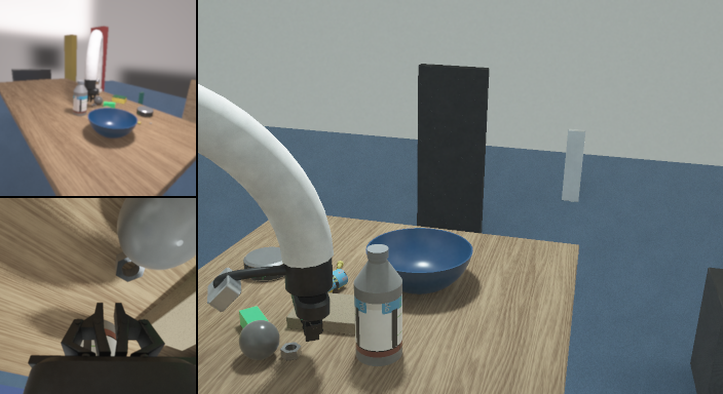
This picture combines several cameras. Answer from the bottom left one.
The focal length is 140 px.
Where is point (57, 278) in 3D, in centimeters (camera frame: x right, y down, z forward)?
(-4.4, -2.0, 15.5)

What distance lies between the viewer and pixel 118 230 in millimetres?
91

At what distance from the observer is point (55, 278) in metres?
0.16

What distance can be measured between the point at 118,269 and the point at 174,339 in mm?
140

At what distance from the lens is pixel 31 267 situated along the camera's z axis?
0.15 metres

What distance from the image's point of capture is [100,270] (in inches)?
5.83

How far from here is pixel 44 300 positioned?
0.18m

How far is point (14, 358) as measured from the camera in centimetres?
29.5

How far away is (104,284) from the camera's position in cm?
16.1

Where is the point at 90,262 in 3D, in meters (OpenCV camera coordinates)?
(-0.008, -0.034, 0.142)

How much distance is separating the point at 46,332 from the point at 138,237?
20.6cm

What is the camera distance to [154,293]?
0.556 feet

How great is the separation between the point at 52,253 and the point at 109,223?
60 mm

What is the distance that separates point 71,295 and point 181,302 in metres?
0.12

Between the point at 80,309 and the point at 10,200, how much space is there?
0.428 ft

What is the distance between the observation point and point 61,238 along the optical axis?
0.13 meters

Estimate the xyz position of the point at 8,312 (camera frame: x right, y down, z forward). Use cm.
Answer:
(-12.4, 2.2, 19.4)
